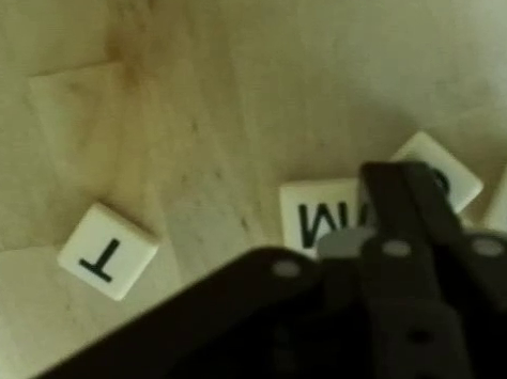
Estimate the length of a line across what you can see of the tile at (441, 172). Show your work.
Real size ≈ 2.0 cm
Opposite edges: (404, 143), (474, 198)
Size in pixels = sqrt((474 - 404)^2 + (198 - 143)^2) = 89 px
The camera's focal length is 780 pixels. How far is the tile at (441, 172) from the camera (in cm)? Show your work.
Depth = focal length * real size / size in pixels = 780 * 2.0 / 89 = 17.5 cm
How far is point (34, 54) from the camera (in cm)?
17.5
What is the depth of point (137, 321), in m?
0.107
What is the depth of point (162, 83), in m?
0.174
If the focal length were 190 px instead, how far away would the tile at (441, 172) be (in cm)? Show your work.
Depth = focal length * real size / size in pixels = 190 * 2.0 / 89 = 4.3 cm
